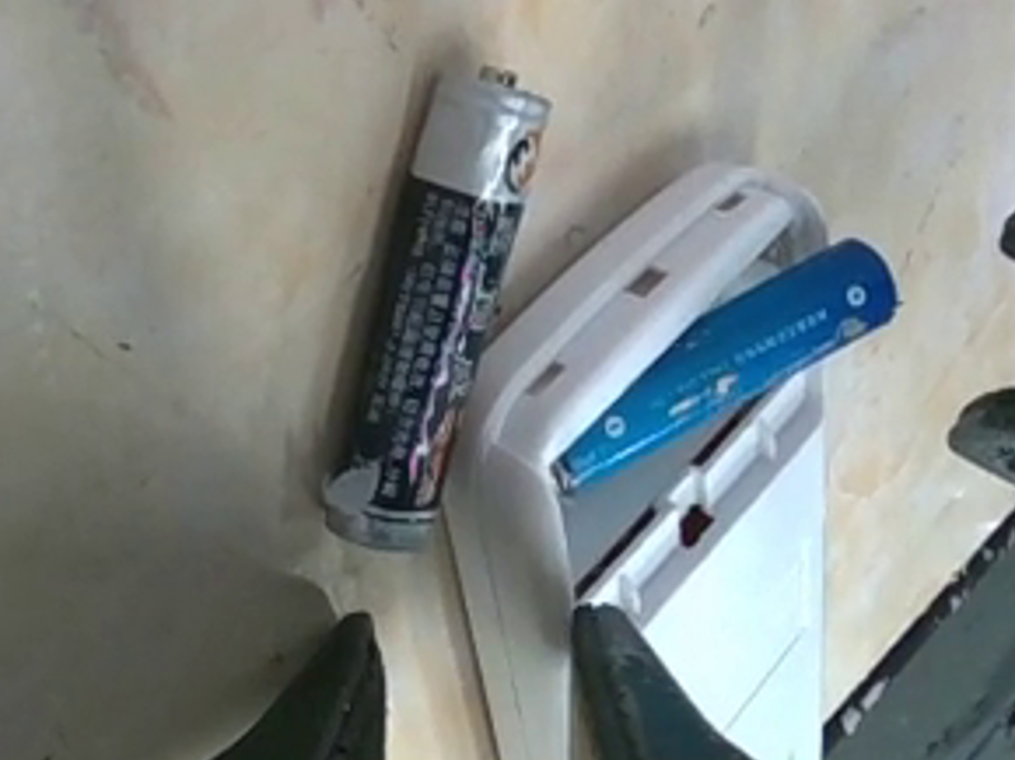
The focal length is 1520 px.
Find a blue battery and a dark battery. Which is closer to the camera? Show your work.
Blue battery: pixel (824, 306), depth: about 15.8 cm
Dark battery: pixel (474, 159), depth: about 12.7 cm
Compare the depths: 12.7 < 15.8
Closer to the camera: dark battery
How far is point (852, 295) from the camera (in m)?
0.159
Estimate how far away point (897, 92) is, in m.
0.210
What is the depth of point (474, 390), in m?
0.144
